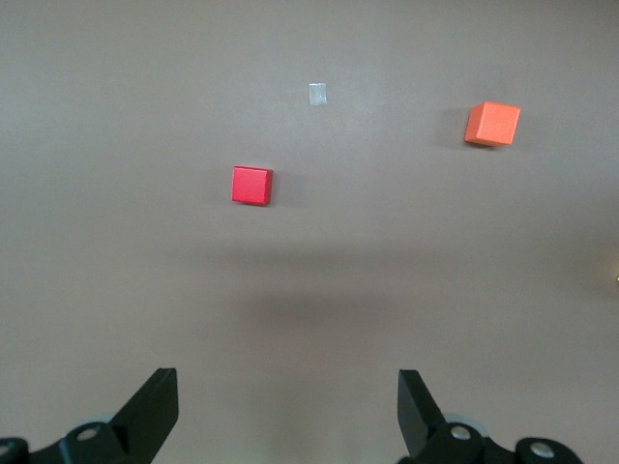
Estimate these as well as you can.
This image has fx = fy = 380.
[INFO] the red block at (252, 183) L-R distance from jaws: 7.3 cm left.
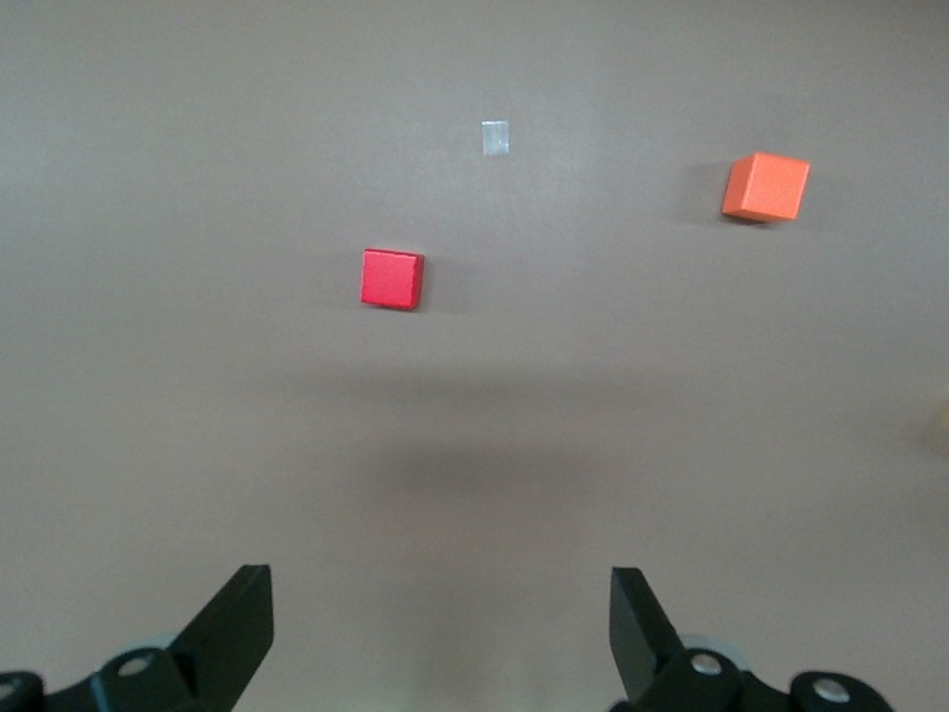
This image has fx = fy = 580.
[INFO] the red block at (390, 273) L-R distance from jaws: 6.9 cm left.
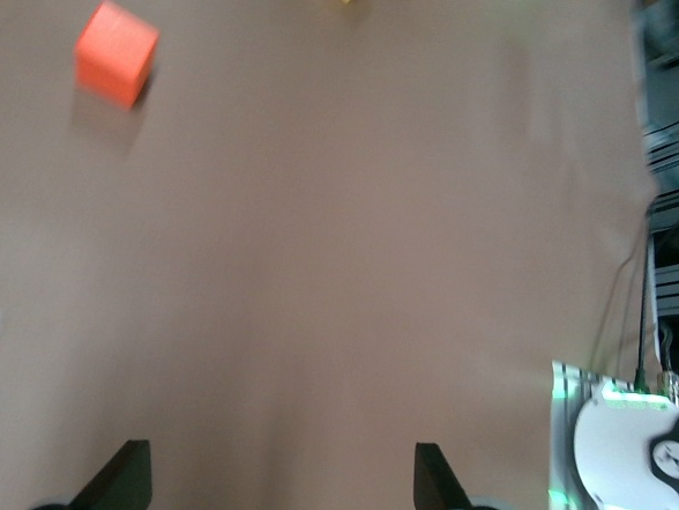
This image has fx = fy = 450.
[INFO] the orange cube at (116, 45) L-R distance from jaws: 15.0 cm left.
